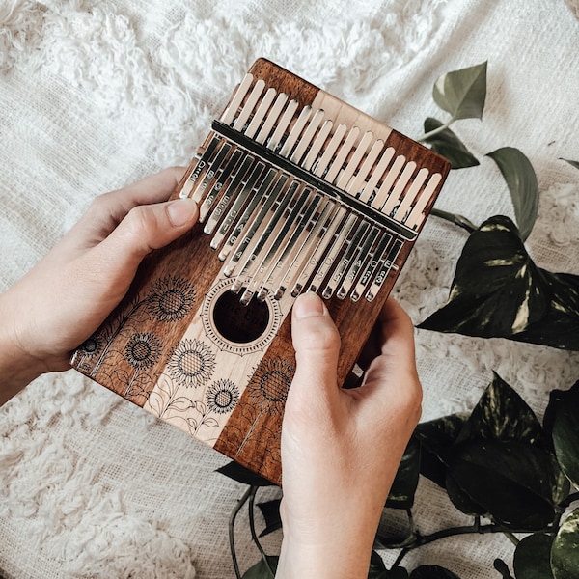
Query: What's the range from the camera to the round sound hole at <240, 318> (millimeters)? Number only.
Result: 480
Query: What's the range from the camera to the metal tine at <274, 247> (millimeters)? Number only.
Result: 458
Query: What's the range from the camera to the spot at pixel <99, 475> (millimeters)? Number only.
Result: 588
